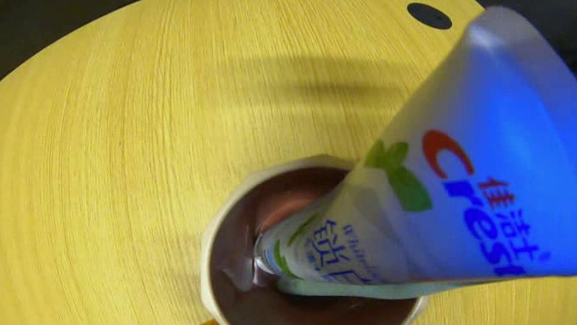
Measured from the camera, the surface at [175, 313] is 6.3 in away.
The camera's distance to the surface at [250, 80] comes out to 8.5 in.
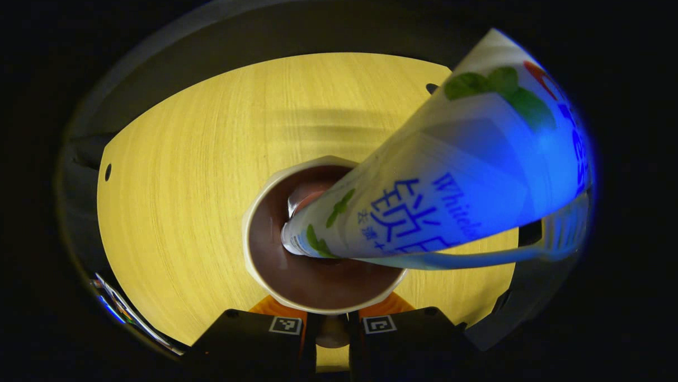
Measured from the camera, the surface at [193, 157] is 9.2 in away.
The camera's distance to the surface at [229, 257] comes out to 9.0 in.
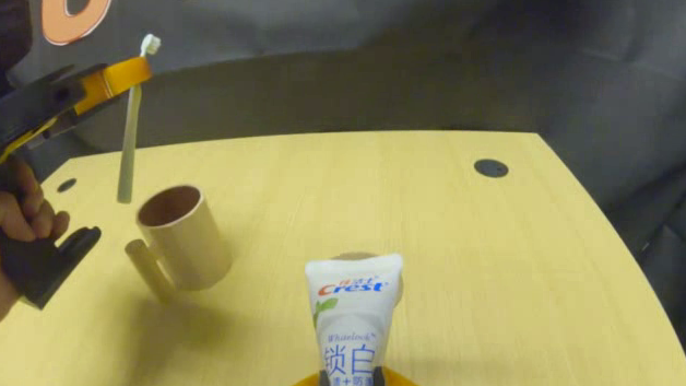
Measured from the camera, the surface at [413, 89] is 22.4 in away.
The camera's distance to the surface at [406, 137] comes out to 23.1 in.
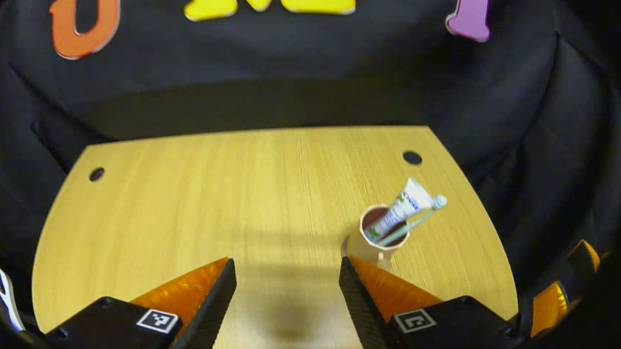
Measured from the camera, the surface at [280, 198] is 11.9 in away.
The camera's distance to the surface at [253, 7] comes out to 8.3 in.
